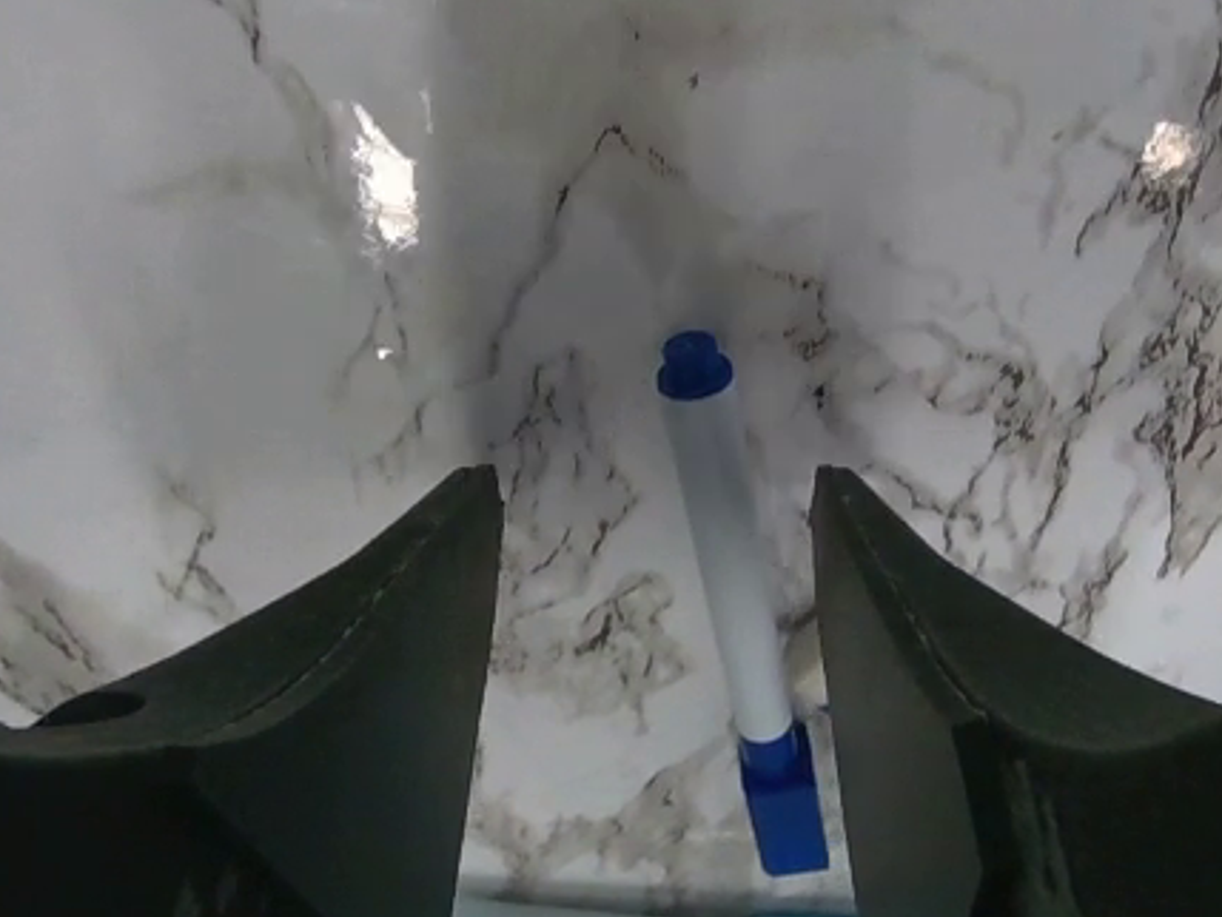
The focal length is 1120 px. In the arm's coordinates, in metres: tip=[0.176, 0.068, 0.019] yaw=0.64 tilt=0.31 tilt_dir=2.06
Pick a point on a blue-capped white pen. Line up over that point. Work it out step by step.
Blue-capped white pen: pixel (722, 568)
Where the gripper would land: (653, 458)
Error right in the image: about 0.009 m
Error up in the image: about -0.018 m
Image right, in the arm's axes = (cos(yaw), sin(yaw)) = (cos(0.64), sin(0.64)) = (0.802, 0.597)
Image up, in the arm's axes = (-sin(yaw), cos(yaw)) = (-0.597, 0.802)
Move = error right * image right + error up * image up = 0.009 * (0.802, 0.597) + (-0.018) * (-0.597, 0.802) = (0.018, -0.009) m
New position = tip + move = (0.176, 0.068) + (0.018, -0.009) = (0.194, 0.059) m
Distance to move = sqrt(0.018^2 + (-0.009)^2) = 0.02012 m
Already lined up (within 0.02 m)? 0.02012 >= 0.02, so no
